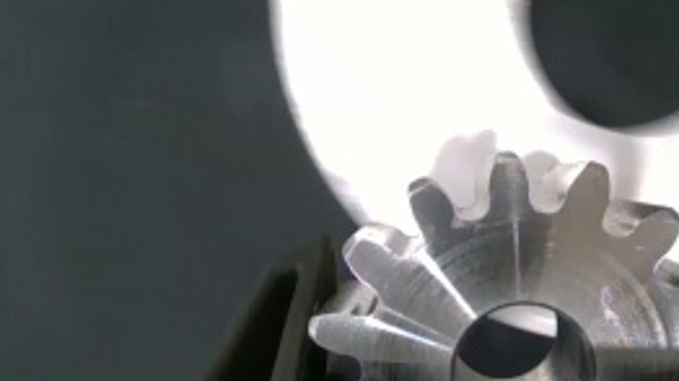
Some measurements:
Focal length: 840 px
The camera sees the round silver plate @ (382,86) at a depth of 17 cm.
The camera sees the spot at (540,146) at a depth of 17 cm.
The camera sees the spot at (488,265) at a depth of 9 cm.
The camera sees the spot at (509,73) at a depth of 17 cm.
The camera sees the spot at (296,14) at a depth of 17 cm.
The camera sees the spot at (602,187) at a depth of 9 cm.
